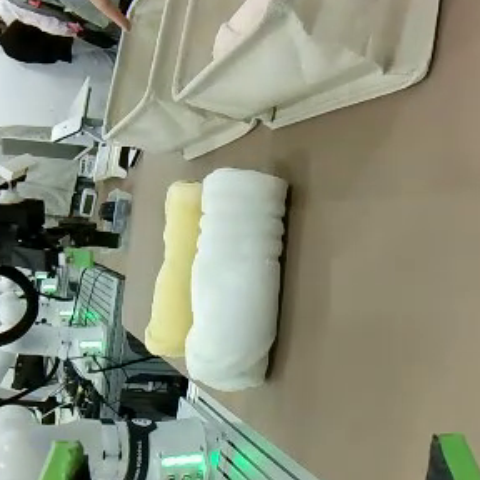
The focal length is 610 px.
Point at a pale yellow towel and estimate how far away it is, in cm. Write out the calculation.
Pixel: (170, 310)
Edge pixels: (164, 356), (191, 181)
Size in pixels = √((191 - 164)² + (356 - 181)²) = 177 px
Actual size ≈ 20.8 cm
Depth = focal length · actual size / size in pixels = 610 · 20.8 / 177 = 71.7 cm
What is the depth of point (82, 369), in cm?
219.9
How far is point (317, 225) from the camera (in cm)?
54.1
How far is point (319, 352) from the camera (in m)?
0.512
